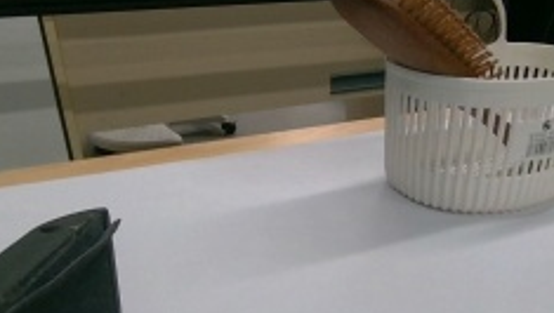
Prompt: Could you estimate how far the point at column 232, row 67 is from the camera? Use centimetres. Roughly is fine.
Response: approx. 154 centimetres

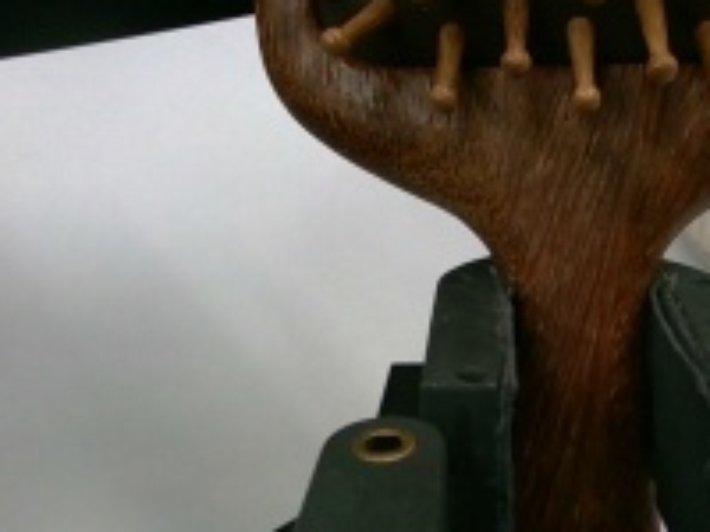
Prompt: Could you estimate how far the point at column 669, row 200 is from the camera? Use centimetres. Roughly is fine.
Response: approx. 8 centimetres

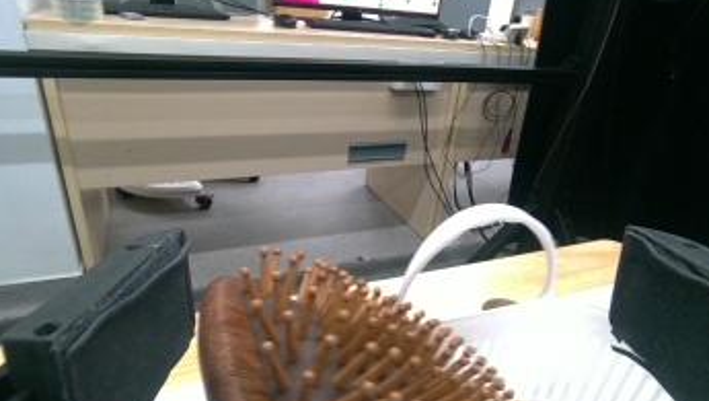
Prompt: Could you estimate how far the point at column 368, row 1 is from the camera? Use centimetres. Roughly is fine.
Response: approx. 158 centimetres

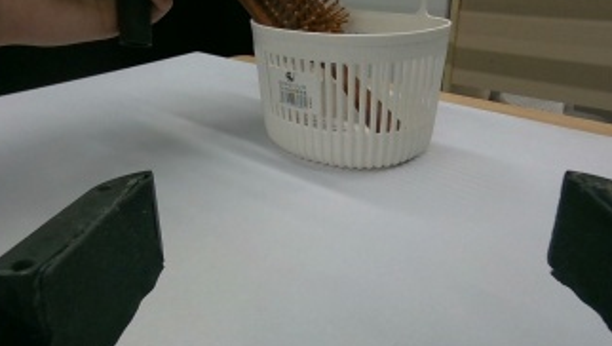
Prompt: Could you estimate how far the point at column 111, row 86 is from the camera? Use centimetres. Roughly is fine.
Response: approx. 53 centimetres

